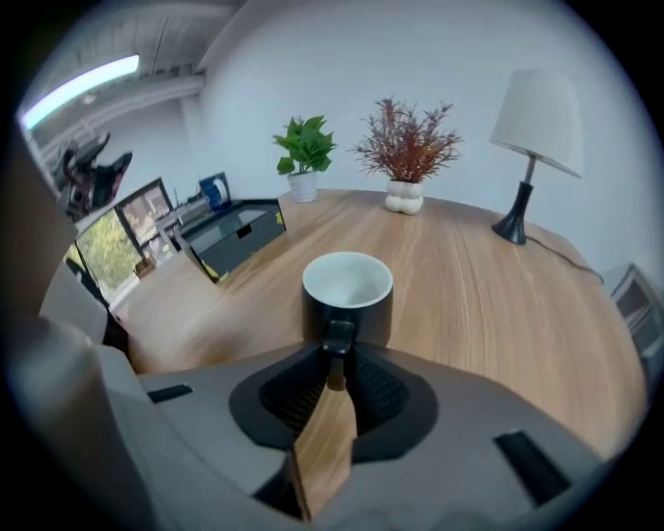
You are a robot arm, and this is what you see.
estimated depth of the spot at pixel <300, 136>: 40.0 cm
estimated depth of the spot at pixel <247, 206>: 37.6 cm
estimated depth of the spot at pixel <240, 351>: 15.0 cm
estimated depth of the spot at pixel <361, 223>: 35.2 cm
